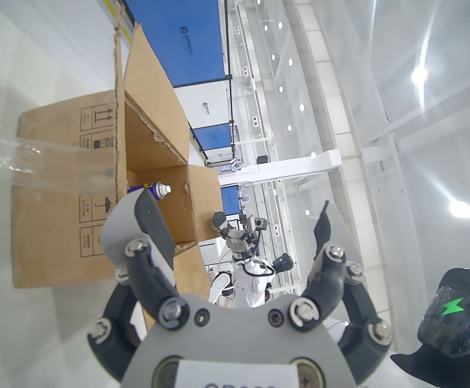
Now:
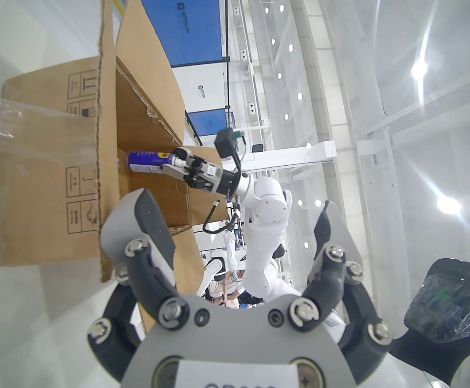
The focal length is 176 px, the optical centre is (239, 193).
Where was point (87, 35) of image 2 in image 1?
[97, 61]
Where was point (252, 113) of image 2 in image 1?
[255, 126]
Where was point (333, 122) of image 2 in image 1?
[336, 131]
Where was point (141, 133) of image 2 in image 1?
[148, 155]
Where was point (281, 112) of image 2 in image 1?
[284, 124]
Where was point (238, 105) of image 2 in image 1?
[242, 118]
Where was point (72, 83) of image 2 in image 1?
[84, 117]
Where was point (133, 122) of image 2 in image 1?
[141, 145]
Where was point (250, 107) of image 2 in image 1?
[253, 120]
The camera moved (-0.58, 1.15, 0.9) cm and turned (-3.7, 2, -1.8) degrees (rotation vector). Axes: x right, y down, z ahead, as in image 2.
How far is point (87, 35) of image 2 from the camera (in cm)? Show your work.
Match in image 1: (97, 61)
Lens distortion: too large to triangulate
Depth by eye ≈ 117.5 cm
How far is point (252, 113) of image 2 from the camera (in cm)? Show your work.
Match in image 1: (255, 126)
Lens distortion: small
With the camera's turn undone = (255, 126) rotated by (3.7, -2, 1.8) degrees = (251, 113)
Shift in x = 251 − 252 = -1 px, too small to triangulate
Depth by eye ≈ 616.7 cm
